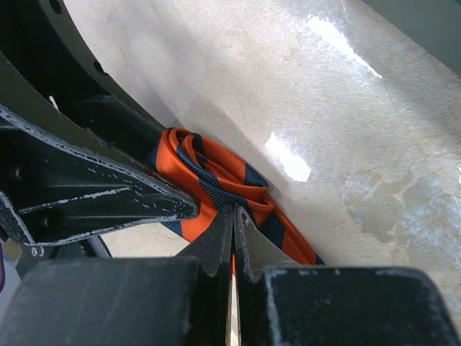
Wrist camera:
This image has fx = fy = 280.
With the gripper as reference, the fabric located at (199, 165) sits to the left.
